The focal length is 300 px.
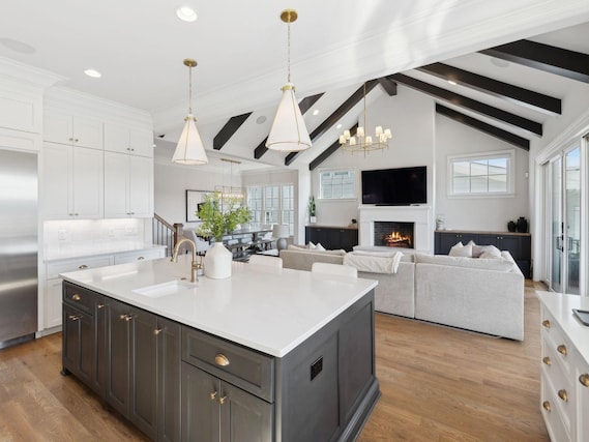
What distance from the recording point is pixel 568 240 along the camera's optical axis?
431 cm

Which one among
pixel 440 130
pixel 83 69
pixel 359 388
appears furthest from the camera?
pixel 440 130

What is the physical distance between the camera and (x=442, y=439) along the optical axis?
1912 millimetres

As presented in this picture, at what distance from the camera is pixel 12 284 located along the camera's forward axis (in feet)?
9.77

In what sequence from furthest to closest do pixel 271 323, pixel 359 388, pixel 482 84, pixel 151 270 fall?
pixel 482 84, pixel 151 270, pixel 359 388, pixel 271 323

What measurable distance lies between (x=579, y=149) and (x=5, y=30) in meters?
5.99

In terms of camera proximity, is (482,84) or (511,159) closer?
(482,84)

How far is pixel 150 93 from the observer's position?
375 centimetres

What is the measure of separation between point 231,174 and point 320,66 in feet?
26.0

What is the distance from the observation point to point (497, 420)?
6.83ft

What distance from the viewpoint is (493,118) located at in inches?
220

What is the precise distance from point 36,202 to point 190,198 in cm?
632

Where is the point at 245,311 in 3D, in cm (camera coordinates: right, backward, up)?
(-26, -160, -48)

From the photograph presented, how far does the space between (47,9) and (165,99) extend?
1.82 metres

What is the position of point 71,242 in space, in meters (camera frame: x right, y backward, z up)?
(-2.96, -3.89, -0.29)

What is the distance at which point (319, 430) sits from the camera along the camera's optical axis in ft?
5.02

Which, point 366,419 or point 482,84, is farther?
point 482,84

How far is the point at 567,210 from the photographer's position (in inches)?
172

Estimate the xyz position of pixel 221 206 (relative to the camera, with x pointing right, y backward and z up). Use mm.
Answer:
(-562, -2276, 110)

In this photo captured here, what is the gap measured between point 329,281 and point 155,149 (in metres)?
6.58

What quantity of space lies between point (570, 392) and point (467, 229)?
6478mm

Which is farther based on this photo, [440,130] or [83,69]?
[440,130]

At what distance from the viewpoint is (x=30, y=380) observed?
242 centimetres
